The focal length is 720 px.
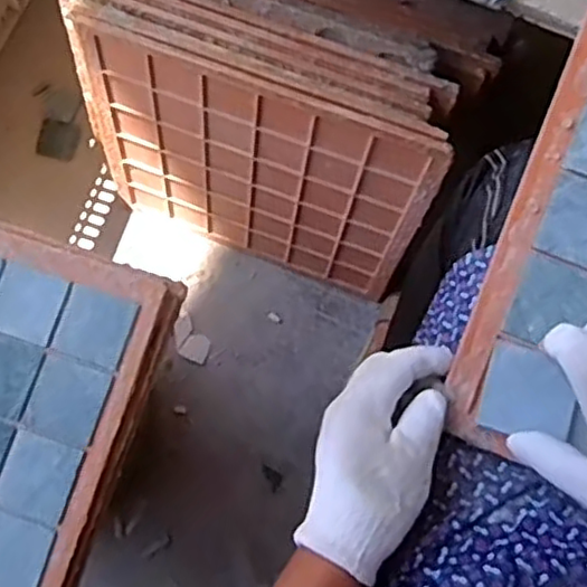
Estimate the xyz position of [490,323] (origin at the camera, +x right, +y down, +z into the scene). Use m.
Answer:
(0.115, 0.016, 0.432)

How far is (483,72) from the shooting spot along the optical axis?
58.7 centimetres

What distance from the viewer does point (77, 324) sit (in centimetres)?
51.4

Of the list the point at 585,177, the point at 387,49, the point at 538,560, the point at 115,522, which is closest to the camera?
the point at 538,560

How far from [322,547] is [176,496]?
0.53 m

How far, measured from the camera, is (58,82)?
92.2 centimetres

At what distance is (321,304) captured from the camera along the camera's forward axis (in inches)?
35.55

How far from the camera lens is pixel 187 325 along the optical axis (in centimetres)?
90.5

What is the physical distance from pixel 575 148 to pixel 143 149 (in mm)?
477

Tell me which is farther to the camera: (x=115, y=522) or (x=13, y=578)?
(x=115, y=522)

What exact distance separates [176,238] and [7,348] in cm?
42.5

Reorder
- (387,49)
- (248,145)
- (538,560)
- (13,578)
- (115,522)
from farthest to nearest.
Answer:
(115,522) → (248,145) → (387,49) → (13,578) → (538,560)

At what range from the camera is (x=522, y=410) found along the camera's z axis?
42.1cm

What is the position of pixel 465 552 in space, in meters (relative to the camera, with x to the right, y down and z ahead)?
(0.090, 0.135, 0.400)

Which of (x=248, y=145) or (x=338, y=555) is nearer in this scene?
(x=338, y=555)

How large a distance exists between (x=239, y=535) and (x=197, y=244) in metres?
0.35

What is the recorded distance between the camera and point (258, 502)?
88.0cm

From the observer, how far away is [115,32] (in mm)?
604

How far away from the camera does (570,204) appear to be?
0.43 m

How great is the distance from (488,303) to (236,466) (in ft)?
1.73

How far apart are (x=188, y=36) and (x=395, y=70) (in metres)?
0.18

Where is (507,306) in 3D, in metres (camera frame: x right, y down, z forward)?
(0.124, 0.007, 0.430)

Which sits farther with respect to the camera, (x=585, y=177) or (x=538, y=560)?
(x=585, y=177)
